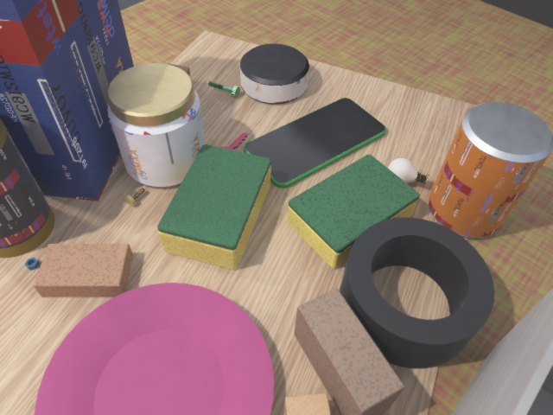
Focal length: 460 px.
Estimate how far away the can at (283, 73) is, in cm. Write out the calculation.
Real span: about 8.1 cm
Edge pixels: (240, 73), (308, 73)
Apparent span = 308 - 240 = 68 px
Depth = focal length * real span / apparent span = 460 * 8.1 / 68 = 54.8 cm
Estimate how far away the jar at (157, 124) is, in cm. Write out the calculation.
Real span: about 8.2 cm
Edge pixels: (116, 138), (199, 110)
Apparent span = sqrt((199 - 116)^2 + (138 - 110)^2) = 88 px
Depth = focal length * real span / apparent span = 460 * 8.2 / 88 = 42.9 cm
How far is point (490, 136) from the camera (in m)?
0.374
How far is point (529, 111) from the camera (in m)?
0.395
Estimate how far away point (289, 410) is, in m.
0.322
